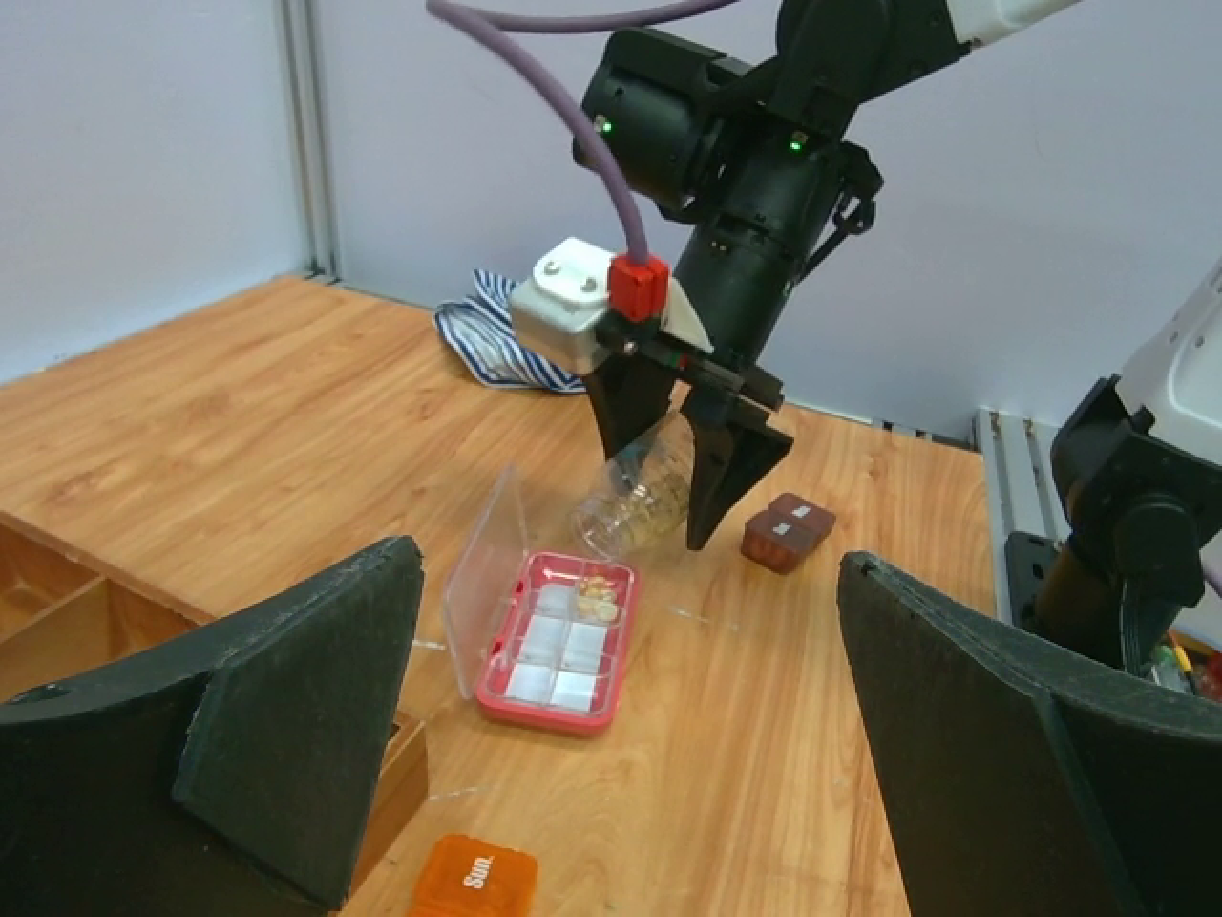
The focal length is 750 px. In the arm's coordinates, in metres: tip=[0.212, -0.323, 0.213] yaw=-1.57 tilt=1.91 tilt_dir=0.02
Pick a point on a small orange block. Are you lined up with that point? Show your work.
Small orange block: at (472, 877)
Going straight down, the gripper lands: below the picture
Error right in the picture: about -0.039 m
Error up in the picture: about 0.032 m
Picture right, in the arm's axes = (cos(yaw), sin(yaw)) = (cos(-1.57), sin(-1.57)) = (0.001, -1.000)
Picture up, in the arm's axes = (-sin(yaw), cos(yaw)) = (1.000, 0.001)
Move = error right * picture right + error up * picture up = -0.039 * (0.001, -1.000) + 0.032 * (1.000, 0.001) = (0.032, 0.039) m
Target = tip + move = (0.212, -0.323) + (0.032, 0.039) = (0.244, -0.284) m
Distance to move = sqrt(0.032^2 + 0.039^2) = 0.050 m
Lined up (within 0.02 m)? 0.050 >= 0.02, so no
